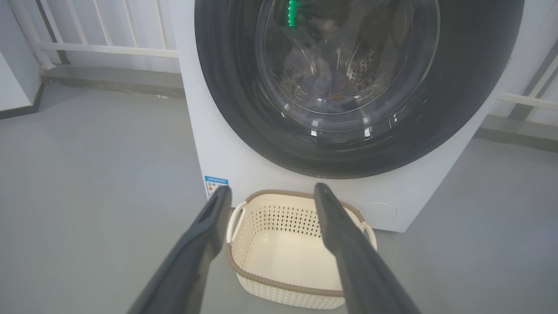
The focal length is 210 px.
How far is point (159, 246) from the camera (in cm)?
52.5
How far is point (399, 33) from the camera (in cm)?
34.4
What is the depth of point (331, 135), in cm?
42.7
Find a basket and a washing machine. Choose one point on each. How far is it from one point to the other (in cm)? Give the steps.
Basket: at (281, 261), depth: about 52.8 cm
Washing machine: at (341, 88), depth: about 43.0 cm
Difference in the image plane: about 42.1 cm
Depth difference = 52.8 - 43.0 = 9.8 cm
Straight-line distance = sqrt(difference in the image plane^2 + depth difference^2) = sqrt(42.1^2 + 9.8^2) = 43.2 cm
